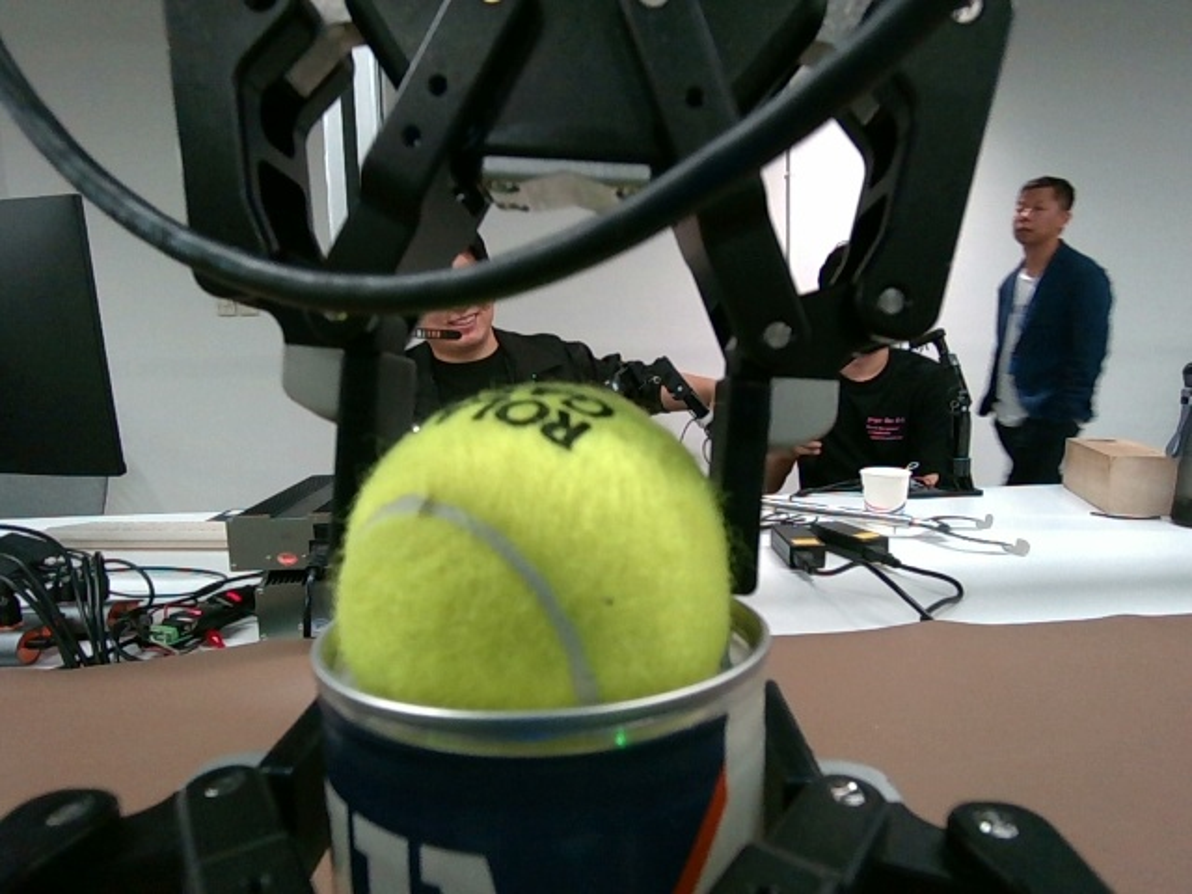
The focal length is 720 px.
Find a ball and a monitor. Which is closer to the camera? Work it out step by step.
Ball: pixel (535, 557), depth ≈ 8.9 cm
Monitor: pixel (60, 429), depth ≈ 84.0 cm
Depths: 8.9 < 84.0
Answer: ball
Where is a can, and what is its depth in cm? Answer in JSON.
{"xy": [623, 796], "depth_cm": 9.0}
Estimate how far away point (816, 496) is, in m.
1.278
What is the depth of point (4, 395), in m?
0.844
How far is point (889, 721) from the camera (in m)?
0.498
